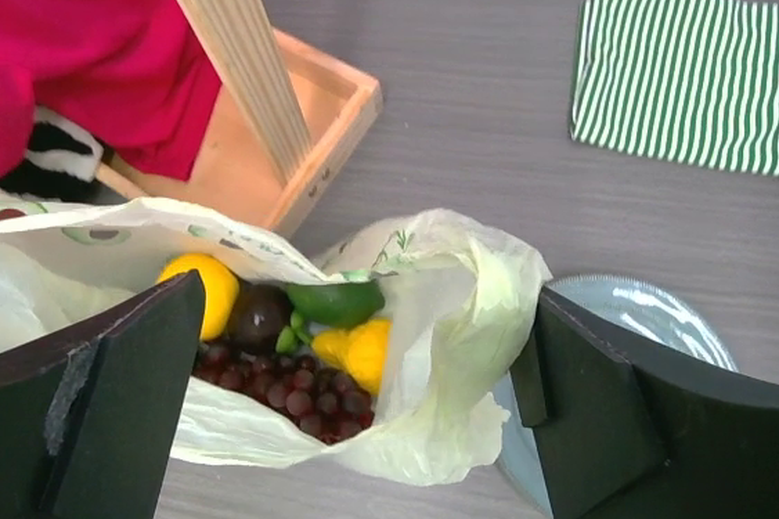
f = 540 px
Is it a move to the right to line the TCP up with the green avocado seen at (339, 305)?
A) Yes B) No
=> B
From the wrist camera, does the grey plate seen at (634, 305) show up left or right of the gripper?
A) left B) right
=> B
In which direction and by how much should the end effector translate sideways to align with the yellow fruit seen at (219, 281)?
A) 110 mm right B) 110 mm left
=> B
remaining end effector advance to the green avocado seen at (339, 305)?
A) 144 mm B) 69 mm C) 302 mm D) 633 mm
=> A
